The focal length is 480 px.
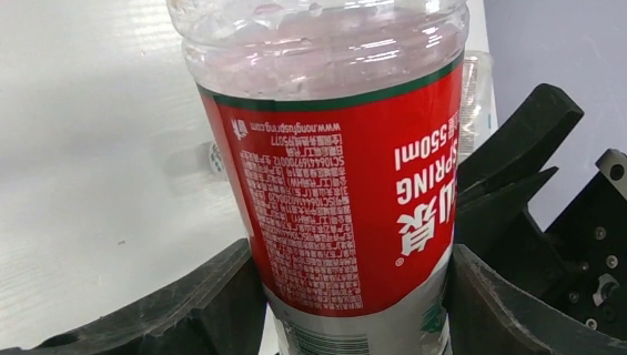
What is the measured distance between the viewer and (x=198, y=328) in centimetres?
9.0

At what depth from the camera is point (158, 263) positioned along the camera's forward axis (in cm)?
34.5

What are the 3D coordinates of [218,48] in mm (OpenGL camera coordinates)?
(-17, 23, -89)

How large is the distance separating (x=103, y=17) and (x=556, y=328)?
320mm

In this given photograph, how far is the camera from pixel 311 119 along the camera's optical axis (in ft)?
0.29

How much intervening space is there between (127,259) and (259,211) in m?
0.25

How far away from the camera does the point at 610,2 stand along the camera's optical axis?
572 mm

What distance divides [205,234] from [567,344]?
323mm

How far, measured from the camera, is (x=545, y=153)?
0.19m

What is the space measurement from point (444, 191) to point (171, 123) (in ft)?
0.90

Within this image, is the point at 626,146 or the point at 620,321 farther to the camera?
the point at 626,146

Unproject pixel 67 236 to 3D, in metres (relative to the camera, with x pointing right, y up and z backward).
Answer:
(-0.147, -0.036, -0.307)

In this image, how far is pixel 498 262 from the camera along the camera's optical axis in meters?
0.21

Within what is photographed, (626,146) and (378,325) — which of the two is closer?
(378,325)

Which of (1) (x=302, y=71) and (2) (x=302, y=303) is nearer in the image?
(1) (x=302, y=71)

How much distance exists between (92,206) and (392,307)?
0.836ft

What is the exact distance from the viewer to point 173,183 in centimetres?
35.1

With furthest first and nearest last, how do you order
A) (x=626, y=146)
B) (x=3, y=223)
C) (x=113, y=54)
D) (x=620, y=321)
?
(x=626, y=146) > (x=113, y=54) > (x=3, y=223) > (x=620, y=321)

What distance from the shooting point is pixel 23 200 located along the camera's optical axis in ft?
0.96

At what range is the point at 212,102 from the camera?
9.6 cm

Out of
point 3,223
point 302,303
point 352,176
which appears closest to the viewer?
point 352,176

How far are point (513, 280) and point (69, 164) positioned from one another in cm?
26.0

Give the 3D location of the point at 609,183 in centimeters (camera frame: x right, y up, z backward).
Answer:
(11.8, -0.2, -17.9)
